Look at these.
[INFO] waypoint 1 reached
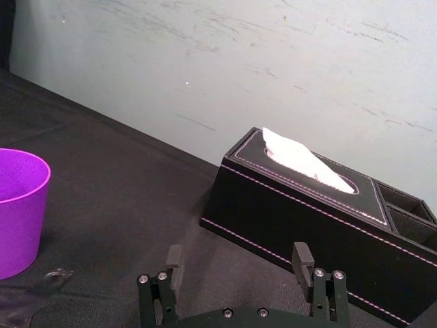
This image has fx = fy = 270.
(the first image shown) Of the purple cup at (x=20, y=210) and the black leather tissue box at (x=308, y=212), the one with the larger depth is the black leather tissue box.
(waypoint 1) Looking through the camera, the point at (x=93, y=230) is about 26.1 cm away.
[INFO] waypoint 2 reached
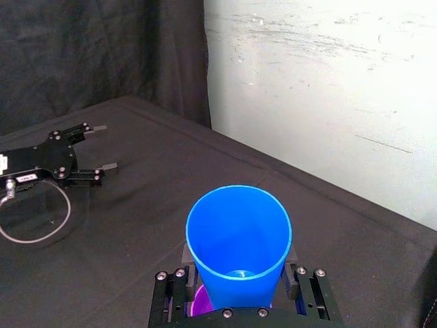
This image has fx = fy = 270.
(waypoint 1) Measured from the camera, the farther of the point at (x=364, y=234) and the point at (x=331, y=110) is the point at (x=331, y=110).
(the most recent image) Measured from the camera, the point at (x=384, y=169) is 63.1 cm away.
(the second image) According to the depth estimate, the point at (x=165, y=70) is 84.4 cm from the camera.
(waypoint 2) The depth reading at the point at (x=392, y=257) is 32.5 cm.
